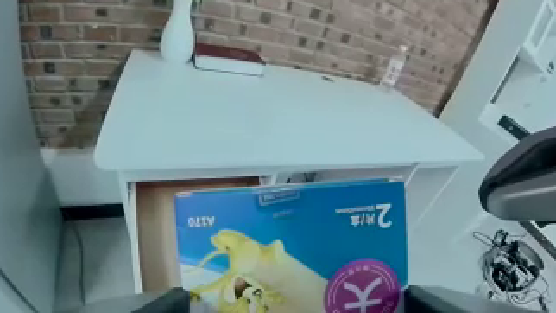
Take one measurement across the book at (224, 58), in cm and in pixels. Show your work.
Physical size ≈ 23.1 cm
Edges: (193, 55), (264, 63)
Size in pixels = sqrt((264 - 193)^2 + (63 - 55)^2) = 71 px
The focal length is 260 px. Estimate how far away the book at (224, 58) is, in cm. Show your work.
Distance from the camera = focal length * physical size / size in pixels = 260 * 23.1 / 71 = 84.6 cm
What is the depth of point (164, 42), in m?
0.720
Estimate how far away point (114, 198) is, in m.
1.046
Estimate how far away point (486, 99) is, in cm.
145.8
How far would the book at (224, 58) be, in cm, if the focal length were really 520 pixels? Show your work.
Distance from the camera = focal length * physical size / size in pixels = 520 * 23.1 / 71 = 169.2 cm
